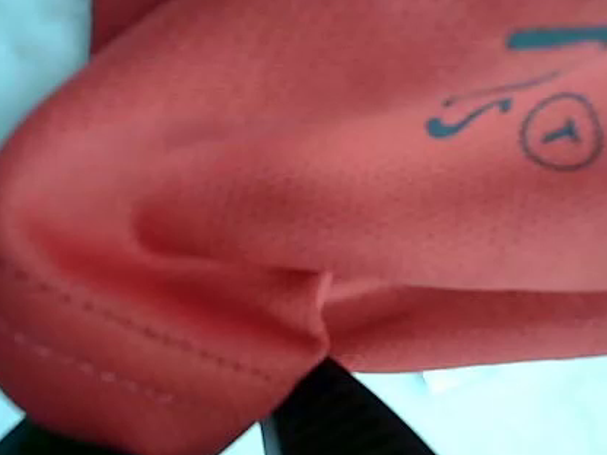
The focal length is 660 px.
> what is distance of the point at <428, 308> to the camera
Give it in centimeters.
11.4 centimeters
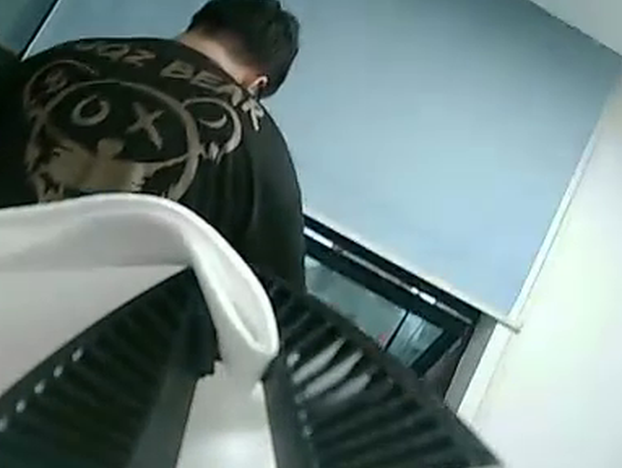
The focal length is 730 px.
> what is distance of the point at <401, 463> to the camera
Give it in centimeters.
9.0 centimeters
